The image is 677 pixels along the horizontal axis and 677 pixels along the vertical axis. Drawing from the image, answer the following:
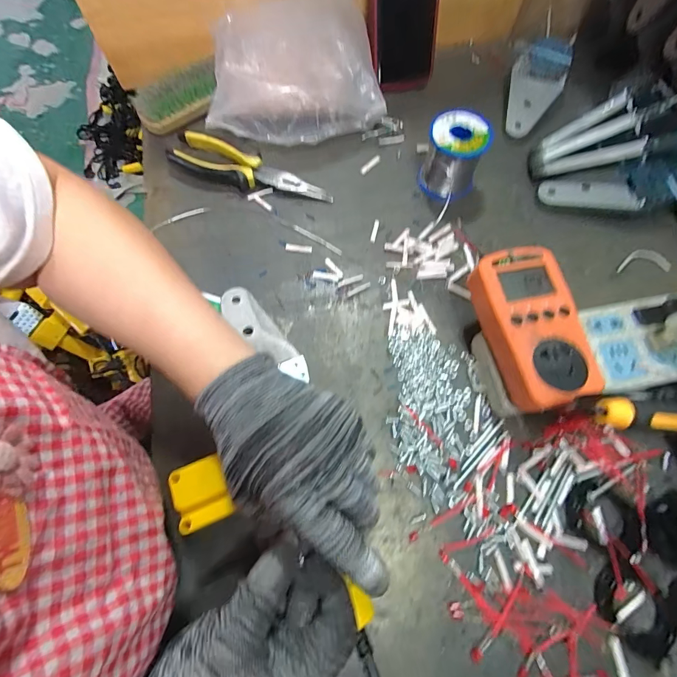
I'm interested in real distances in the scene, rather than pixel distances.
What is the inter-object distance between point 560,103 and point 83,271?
22.76 inches

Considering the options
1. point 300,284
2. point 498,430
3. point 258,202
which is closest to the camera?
point 498,430

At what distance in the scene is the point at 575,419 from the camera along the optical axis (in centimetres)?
31.8

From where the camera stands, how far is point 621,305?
1.083ft

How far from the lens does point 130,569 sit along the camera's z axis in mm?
199

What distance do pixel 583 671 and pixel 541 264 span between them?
302 millimetres

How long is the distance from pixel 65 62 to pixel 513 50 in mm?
2227

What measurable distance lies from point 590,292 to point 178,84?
0.54m

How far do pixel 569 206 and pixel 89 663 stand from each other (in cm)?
54.6

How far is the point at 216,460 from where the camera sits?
10.25 inches

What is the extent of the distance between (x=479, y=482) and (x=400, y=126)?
0.42 metres

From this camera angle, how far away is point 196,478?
0.837 feet

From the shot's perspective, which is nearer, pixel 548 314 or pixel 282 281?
pixel 548 314

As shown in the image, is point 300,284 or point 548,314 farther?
point 300,284

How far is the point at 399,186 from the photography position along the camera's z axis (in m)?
0.43

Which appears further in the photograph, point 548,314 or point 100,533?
point 548,314

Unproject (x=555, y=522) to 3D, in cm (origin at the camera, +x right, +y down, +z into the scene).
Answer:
(17.6, 14.9, 28.9)

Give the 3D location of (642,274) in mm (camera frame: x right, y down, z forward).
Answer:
(327, -68, 385)

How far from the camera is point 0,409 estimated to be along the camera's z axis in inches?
6.80

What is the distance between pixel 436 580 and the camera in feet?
0.91

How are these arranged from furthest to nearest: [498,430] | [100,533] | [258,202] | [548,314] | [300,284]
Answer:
[258,202], [300,284], [498,430], [548,314], [100,533]

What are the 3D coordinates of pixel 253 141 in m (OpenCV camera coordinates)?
(-0.102, -0.236, 0.428)

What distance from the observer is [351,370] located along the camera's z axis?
337 mm
